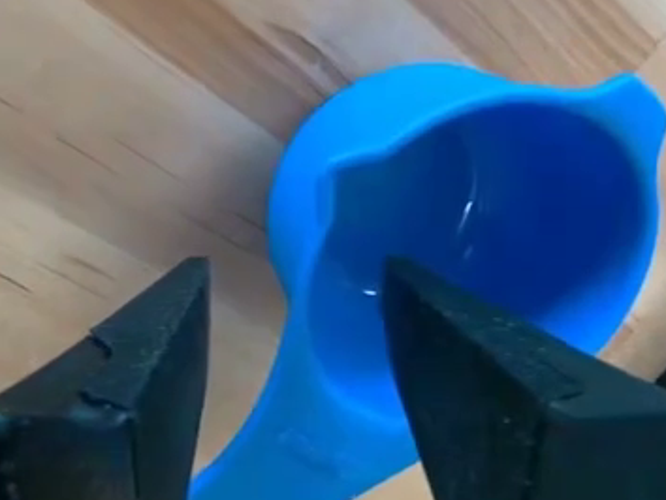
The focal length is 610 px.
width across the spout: 1.0 centimeters.
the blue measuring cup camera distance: 15.9 centimeters.
